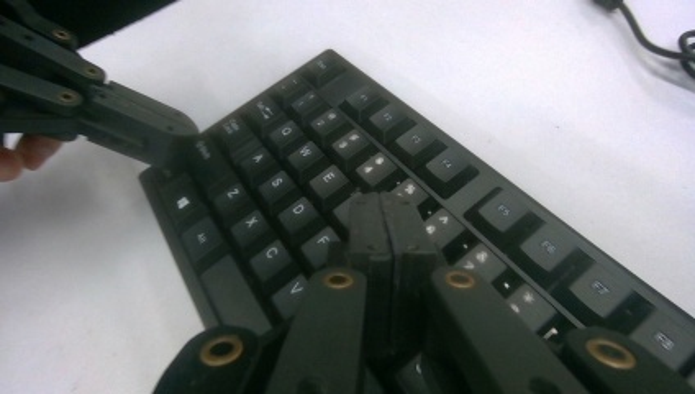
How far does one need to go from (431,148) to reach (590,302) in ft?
0.262

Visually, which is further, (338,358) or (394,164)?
(394,164)

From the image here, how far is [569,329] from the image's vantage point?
0.108m

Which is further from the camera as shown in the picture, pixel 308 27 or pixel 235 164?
pixel 308 27

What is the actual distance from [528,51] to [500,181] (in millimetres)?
110

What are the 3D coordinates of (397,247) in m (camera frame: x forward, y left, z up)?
(0.075, -0.011, -0.011)

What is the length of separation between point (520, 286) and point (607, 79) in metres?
0.137

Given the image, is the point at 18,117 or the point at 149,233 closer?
the point at 18,117

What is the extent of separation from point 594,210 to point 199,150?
0.603ft

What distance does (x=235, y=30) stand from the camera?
0.888ft

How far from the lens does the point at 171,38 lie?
28.0 centimetres

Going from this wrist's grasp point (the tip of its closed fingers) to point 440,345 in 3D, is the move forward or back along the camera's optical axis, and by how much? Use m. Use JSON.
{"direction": "back", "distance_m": 0.046}

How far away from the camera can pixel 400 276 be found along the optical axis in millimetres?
74

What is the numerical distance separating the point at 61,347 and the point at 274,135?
0.134 metres

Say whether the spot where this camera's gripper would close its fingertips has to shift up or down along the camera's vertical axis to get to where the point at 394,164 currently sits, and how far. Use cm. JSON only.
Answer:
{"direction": "up", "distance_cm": 2.0}

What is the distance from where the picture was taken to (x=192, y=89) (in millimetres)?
240

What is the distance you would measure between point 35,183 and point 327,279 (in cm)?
24.1

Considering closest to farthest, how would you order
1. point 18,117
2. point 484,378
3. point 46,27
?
point 484,378 → point 18,117 → point 46,27

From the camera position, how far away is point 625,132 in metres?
0.165

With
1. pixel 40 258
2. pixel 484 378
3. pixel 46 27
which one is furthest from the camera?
pixel 40 258

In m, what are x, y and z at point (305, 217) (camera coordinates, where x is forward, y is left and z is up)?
(0.146, 0.017, -0.008)

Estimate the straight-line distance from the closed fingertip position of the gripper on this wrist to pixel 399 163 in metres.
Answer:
0.048

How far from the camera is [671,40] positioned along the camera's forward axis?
190 mm

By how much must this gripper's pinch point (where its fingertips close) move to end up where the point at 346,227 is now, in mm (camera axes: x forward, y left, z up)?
(27, 9, -5)

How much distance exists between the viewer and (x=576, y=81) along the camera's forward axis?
18.6 cm

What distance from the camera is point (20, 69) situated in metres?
0.143

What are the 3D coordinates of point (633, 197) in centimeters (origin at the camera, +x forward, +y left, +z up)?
(14.8, -12.0, 0.0)
